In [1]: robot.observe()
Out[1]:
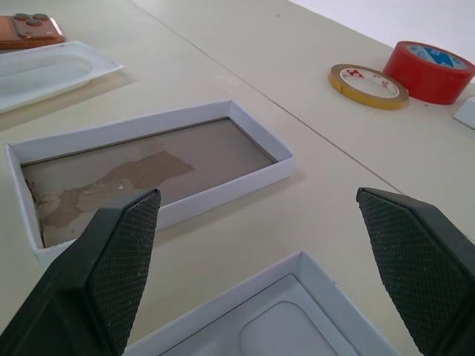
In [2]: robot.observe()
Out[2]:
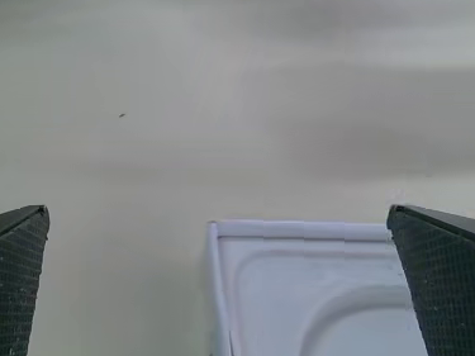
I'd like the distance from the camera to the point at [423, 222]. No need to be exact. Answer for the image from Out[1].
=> ~7 cm.
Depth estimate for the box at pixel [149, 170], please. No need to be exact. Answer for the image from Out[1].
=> ~22 cm.
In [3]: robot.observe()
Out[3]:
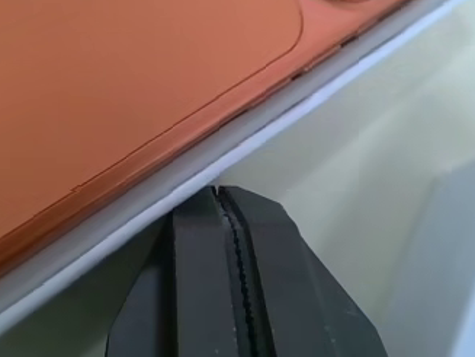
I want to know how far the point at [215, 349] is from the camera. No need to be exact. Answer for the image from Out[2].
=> ~14 cm.
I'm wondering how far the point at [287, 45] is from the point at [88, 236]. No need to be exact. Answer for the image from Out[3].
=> ~4 cm.
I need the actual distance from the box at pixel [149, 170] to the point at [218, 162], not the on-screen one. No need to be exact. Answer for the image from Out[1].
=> ~5 cm.
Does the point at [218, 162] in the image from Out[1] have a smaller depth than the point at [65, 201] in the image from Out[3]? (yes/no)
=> No.
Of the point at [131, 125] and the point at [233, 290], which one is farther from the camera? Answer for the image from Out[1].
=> The point at [131, 125].
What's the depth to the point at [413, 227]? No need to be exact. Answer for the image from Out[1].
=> ~7 cm.
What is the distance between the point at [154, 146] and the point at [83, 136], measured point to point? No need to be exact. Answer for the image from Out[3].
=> ~1 cm.
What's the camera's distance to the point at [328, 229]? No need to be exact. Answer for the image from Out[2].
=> ~18 cm.
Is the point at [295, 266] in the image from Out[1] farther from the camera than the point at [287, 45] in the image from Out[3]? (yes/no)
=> Yes.
